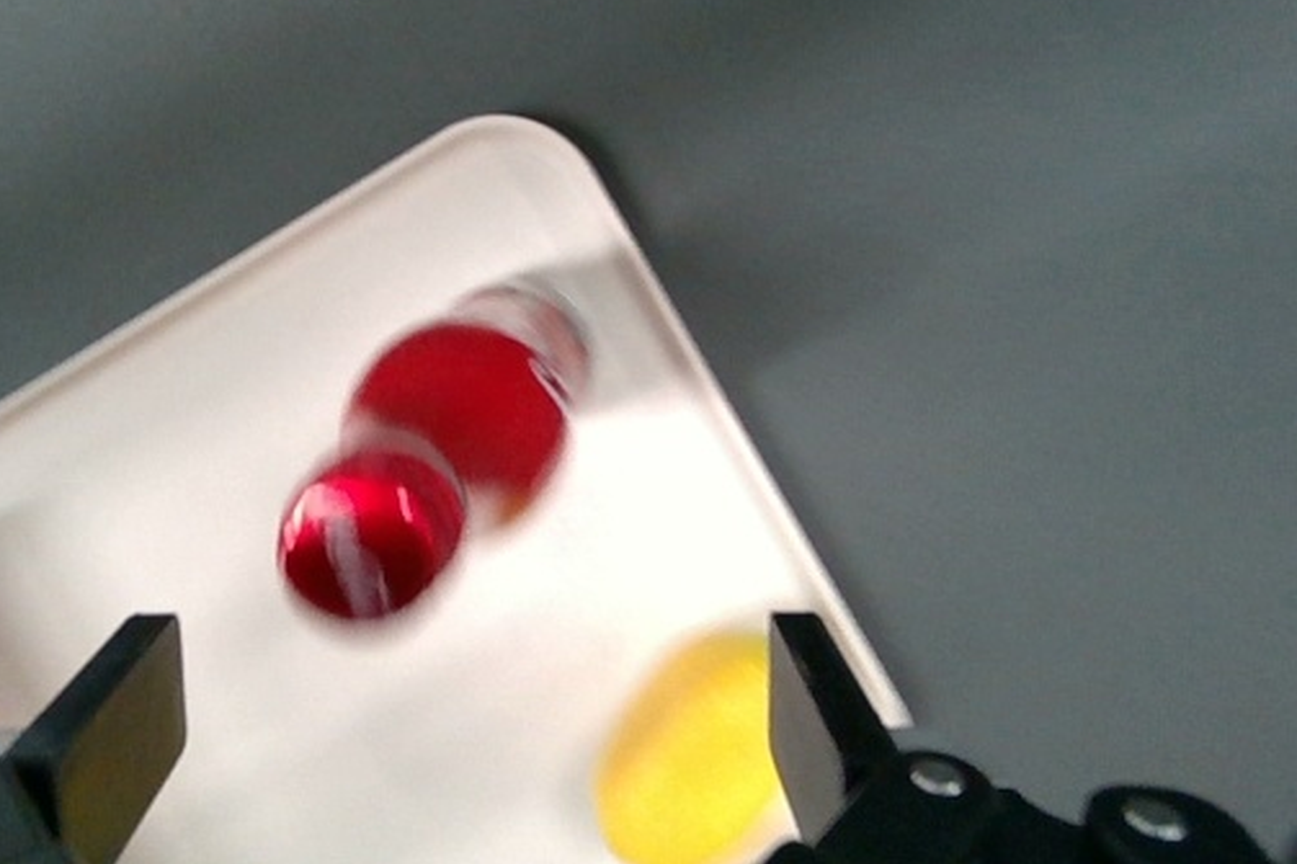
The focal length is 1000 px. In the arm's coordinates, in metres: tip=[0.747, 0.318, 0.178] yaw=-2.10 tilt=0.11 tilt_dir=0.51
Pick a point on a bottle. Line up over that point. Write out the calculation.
Bottle: pixel (455, 416)
Where the gripper would land: (519, 492)
Offset right in the image ≈ -0.013 m
Offset up in the image ≈ 0.020 m
Image right, in the arm's axes = (cos(yaw), sin(yaw)) = (cos(-2.10), sin(-2.10)) = (-0.505, -0.863)
Image up, in the arm's axes = (-sin(yaw), cos(yaw)) = (0.863, -0.505)
Move = offset right × image right + offset up × image up = -0.013 × (-0.505, -0.863) + 0.020 × (0.863, -0.505) = (0.024, 0.001) m
Target = tip + move = (0.747, 0.318) + (0.024, 0.001) = (0.771, 0.319) m
Length of the move = √(0.024² + 0.001²) = 0.024 m
Already lined up (within 0.02 m)? 0.024 ≥ 0.02, so no
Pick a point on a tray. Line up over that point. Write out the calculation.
Tray: pixel (403, 764)
Where the gripper would land: (519, 492)
Offset right in the image ≈ -0.055 m
Offset up in the image ≈ -0.127 m
Image right, in the arm's axes = (cos(yaw), sin(yaw)) = (cos(-2.10), sin(-2.10)) = (-0.505, -0.863)
Image up, in the arm's axes = (-sin(yaw), cos(yaw)) = (0.863, -0.505)
Move = offset right × image right + offset up × image up = -0.055 × (-0.505, -0.863) + (-0.127) × (0.863, -0.505) = (-0.082, 0.112) m
Target = tip + move = (0.747, 0.318) + (-0.082, 0.112) = (0.665, 0.430) m
Length of the move = √((-0.082)² + 0.112²) = 0.139 m
Already lined up (within 0.02 m)? 0.139 ≥ 0.02, so no
